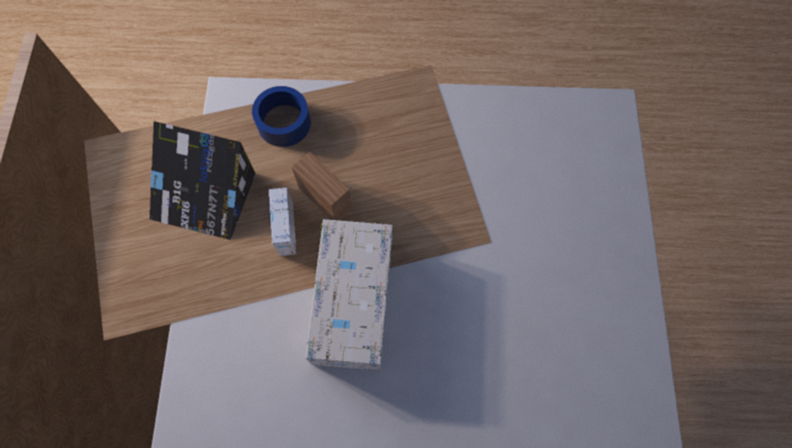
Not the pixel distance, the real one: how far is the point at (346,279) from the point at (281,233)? 13.3 cm
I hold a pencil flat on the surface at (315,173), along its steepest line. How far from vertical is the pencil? 90 deg
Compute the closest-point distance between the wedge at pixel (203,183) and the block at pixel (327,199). 8.3 cm
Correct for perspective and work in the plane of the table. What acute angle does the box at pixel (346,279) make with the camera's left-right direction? 85 deg
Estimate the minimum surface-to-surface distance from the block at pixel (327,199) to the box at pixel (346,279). 2.2 cm
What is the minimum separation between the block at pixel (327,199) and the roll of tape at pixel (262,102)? 7.1 cm
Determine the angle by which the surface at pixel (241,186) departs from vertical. 0 deg
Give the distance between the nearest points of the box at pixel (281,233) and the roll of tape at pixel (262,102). 11.2 cm
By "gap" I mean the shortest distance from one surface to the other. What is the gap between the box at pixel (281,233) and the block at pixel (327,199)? 2.6 cm
